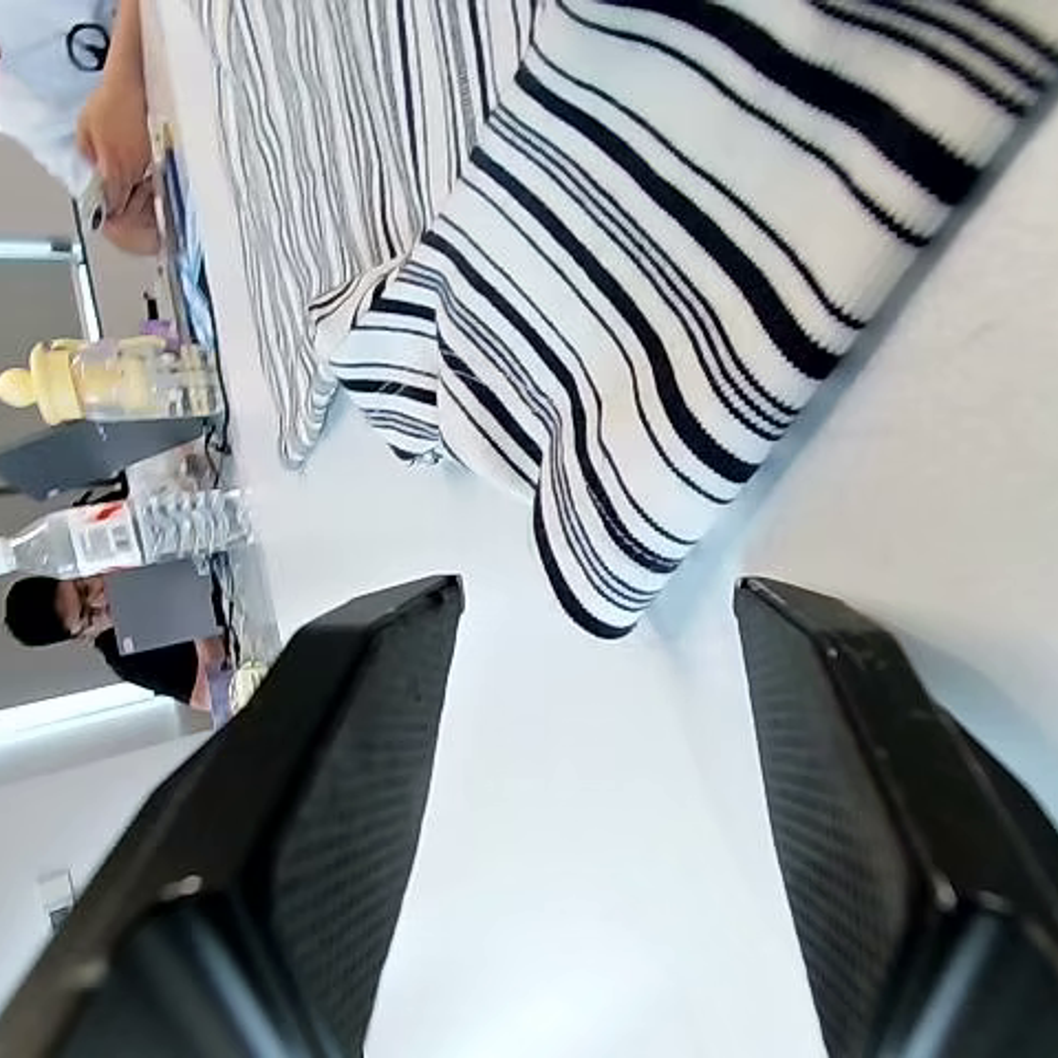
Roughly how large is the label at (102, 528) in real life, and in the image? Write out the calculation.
Real span ≈ 6.1 cm
Opposite edges: (98, 506), (110, 567)
Span in pixels = √((110 - 98)² + (567 - 506)²) = 62 px
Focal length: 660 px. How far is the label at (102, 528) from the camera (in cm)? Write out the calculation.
Depth = focal length · real span / span in pixels = 660 · 6.1 / 62 = 64.9 cm
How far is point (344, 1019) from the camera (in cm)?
6.7
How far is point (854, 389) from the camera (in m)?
0.087
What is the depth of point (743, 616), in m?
0.092
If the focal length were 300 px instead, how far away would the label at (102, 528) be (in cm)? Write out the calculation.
Depth = focal length · real span / span in pixels = 300 · 6.1 / 62 = 29.5 cm
